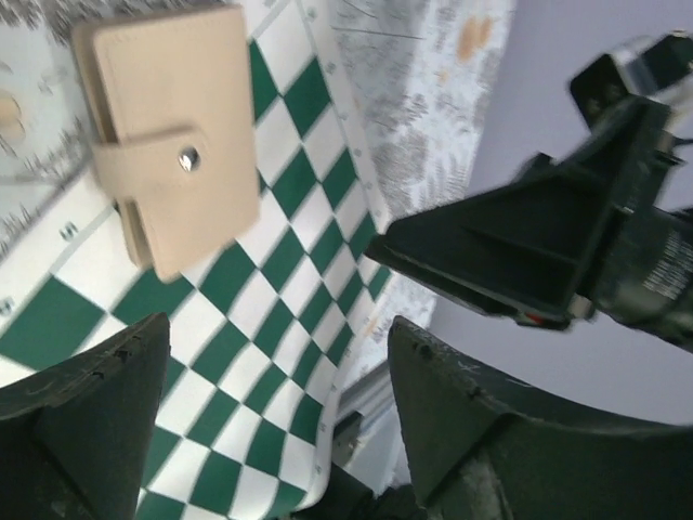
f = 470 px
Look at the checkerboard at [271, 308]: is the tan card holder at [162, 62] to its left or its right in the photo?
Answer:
Left
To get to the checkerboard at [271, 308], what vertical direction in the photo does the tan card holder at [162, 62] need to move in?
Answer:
Down
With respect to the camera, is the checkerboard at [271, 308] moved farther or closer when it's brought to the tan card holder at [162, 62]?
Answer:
Closer
